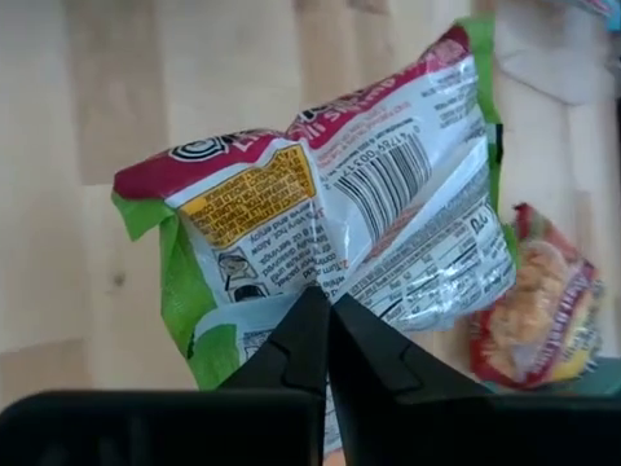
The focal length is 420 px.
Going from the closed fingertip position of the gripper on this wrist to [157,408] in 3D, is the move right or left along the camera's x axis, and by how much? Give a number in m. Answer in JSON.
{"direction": "left", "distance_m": 0.018}

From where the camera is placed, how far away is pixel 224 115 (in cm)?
24.2

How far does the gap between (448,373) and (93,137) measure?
0.667 feet

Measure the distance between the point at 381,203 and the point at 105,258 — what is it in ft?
0.50

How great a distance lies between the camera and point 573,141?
0.43m

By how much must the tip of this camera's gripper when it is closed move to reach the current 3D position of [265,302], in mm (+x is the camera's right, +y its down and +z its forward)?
(-16, -2, -4)

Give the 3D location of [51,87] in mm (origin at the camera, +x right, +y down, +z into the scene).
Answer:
(-126, -71, 196)

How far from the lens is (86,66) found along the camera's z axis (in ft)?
0.67

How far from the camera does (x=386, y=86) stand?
0.399 ft

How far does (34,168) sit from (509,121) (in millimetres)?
367

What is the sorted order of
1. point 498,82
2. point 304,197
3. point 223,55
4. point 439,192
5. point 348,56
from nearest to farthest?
point 304,197
point 439,192
point 223,55
point 348,56
point 498,82

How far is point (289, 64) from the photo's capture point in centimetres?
26.6

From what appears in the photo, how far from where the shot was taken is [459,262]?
5.23 inches

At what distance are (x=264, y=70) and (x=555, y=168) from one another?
0.31 m

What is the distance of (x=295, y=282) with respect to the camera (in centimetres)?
10.6

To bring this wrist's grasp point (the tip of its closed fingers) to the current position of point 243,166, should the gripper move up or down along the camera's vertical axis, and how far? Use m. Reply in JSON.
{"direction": "up", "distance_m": 0.035}

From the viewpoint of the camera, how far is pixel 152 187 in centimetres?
9.6

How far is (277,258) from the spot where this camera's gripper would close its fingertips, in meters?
0.02

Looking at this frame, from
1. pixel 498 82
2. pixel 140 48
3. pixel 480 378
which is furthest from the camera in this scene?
pixel 498 82

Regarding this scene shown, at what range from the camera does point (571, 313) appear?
0.32 metres

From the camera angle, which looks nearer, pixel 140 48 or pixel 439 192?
pixel 439 192

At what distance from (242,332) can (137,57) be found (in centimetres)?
17.9

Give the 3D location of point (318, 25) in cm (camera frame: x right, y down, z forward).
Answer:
(0.5, -13.8, 28.0)

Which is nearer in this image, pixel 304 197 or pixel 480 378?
pixel 304 197

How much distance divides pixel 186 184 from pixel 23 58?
0.522 ft

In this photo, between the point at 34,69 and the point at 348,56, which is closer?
the point at 34,69

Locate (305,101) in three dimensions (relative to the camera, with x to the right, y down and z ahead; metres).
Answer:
(-0.003, -0.085, 0.271)
